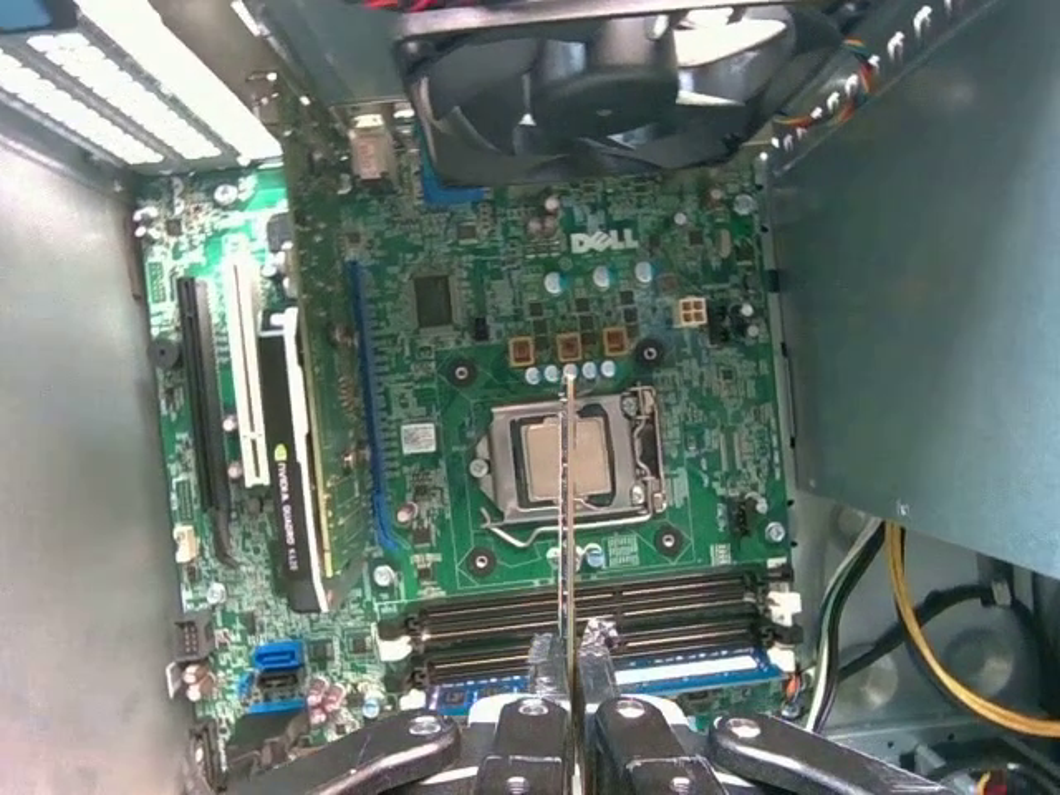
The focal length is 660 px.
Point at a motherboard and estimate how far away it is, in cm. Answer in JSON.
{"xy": [373, 330], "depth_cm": 25.8}
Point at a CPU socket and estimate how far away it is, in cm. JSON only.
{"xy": [616, 456], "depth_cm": 25.7}
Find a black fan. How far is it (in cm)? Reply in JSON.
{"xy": [532, 90], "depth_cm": 15.7}
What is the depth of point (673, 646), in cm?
25.5
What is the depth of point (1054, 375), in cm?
13.7
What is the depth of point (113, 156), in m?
0.23
